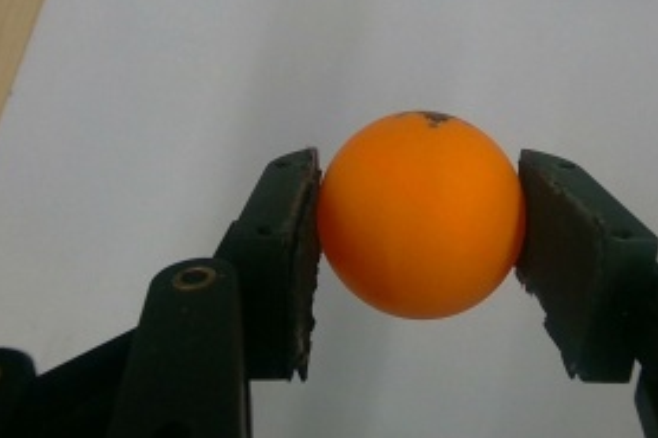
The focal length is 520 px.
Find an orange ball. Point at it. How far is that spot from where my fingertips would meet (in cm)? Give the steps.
Where the fingertips would meet: pixel (417, 192), depth ≈ 11.4 cm
Orange ball: pixel (420, 197), depth ≈ 7.7 cm
Ahead = object depth − fingertip depth = 7.7 − 11.4 = -3.7 cm
Right of the fingertips ≈ -0.3 cm
Down from the fingertips ≈ -0.2 cm
Straight-line distance = √(ahead² + right² + down²) = √((-3.7)² + (-0.3)² + (-0.2)²) = 3.7 cm
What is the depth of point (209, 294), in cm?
6.3
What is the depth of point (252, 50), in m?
0.295
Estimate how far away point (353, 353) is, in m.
0.247
